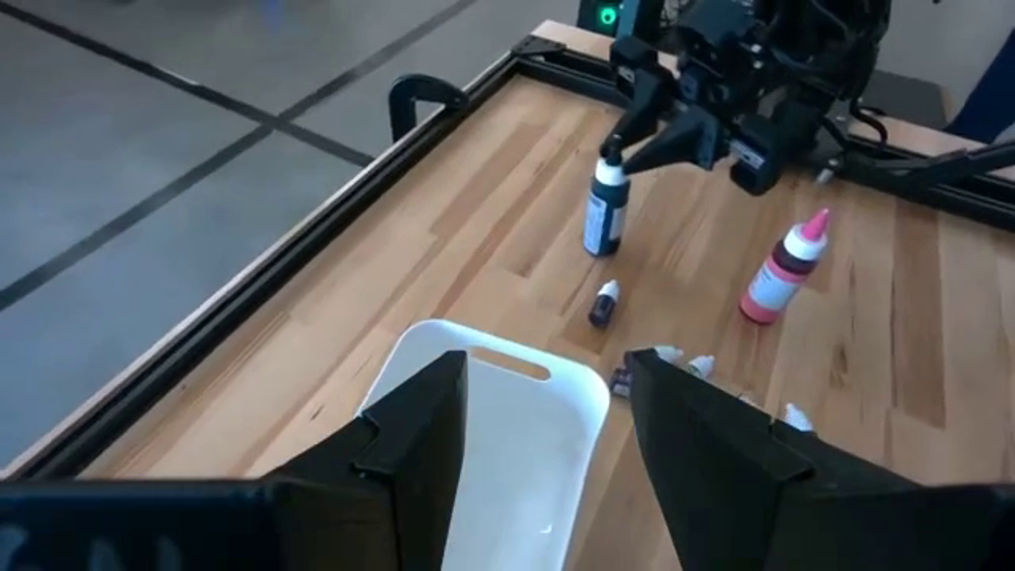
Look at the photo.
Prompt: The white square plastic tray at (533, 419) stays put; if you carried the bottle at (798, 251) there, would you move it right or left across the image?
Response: Left.

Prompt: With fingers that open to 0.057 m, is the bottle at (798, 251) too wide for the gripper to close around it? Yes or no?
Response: No.

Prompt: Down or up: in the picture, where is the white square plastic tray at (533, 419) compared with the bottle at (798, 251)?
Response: Down.

